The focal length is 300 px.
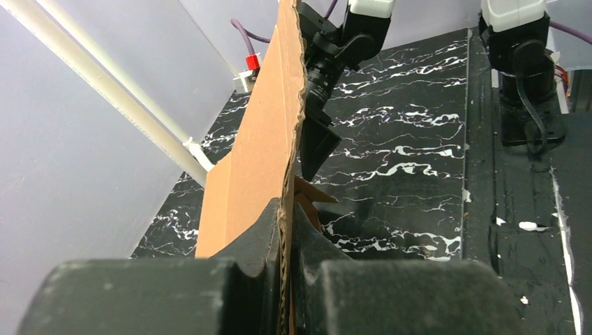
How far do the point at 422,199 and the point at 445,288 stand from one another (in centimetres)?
45.6

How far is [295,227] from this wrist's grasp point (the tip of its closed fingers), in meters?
0.044

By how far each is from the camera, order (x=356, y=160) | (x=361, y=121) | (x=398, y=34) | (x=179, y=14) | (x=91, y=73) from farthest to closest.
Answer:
(x=179, y=14) → (x=398, y=34) → (x=361, y=121) → (x=356, y=160) → (x=91, y=73)

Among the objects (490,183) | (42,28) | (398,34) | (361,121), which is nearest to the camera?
(42,28)

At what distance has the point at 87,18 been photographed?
68.2 centimetres

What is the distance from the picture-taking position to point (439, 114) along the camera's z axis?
0.533 meters

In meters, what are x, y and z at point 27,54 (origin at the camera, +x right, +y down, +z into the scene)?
(-0.522, -0.231, 0.592)

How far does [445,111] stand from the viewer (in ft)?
1.745

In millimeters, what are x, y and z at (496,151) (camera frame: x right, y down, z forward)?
(304, -28, 442)

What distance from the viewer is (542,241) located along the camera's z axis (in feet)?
1.133

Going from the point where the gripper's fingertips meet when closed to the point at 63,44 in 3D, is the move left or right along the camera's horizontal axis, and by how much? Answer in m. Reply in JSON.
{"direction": "left", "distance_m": 0.261}

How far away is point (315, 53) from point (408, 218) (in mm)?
278

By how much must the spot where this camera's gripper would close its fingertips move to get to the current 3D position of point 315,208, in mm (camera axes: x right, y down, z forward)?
(47, 49, 385)

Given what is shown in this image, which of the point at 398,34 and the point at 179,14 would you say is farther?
the point at 179,14

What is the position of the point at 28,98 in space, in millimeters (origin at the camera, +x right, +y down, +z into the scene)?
(-521, -143, 592)

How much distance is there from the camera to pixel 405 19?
0.701 meters

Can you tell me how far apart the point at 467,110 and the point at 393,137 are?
127 mm

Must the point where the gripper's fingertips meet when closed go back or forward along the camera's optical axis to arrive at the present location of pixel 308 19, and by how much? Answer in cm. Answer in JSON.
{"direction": "forward", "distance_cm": 26.5}

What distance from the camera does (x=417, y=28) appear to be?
70.1cm

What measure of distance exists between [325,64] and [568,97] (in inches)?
14.21

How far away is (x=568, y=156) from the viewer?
15.12 inches

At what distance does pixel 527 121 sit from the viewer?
434 millimetres

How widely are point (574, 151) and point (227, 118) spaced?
31.34 inches

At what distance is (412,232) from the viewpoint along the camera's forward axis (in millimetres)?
425

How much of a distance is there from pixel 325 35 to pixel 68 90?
0.578 m

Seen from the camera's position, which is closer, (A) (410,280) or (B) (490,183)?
(A) (410,280)

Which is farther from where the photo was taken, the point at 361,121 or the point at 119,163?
the point at 119,163
